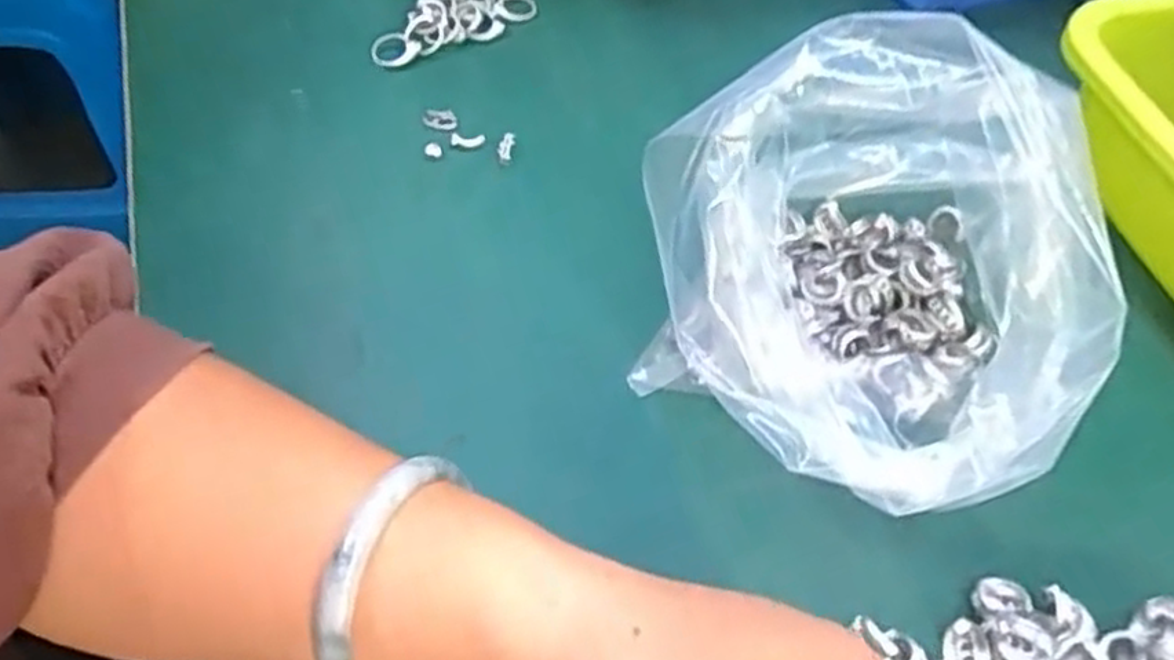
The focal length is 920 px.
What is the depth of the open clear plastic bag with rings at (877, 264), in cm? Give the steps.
Edge pixels: (893, 10), (893, 517)
Actual size ≈ 18.1 cm
Size in the image = 517 − 10 = 507 px
Depth = focal length × actual size ÷ size in the image = 920 × 18.1 ÷ 507 = 32.8 cm
